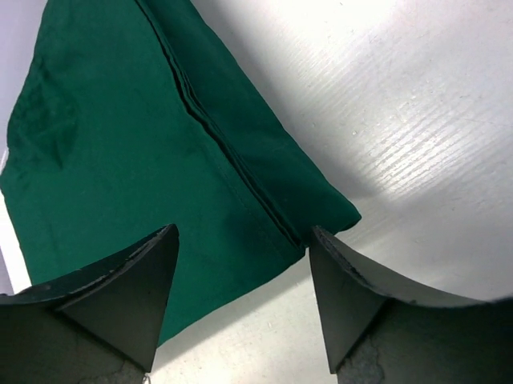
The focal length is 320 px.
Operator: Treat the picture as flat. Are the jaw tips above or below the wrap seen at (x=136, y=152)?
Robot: below
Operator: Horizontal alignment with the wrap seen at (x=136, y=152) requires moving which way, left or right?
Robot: left
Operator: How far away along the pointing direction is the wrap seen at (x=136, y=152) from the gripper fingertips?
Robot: ~11 centimeters
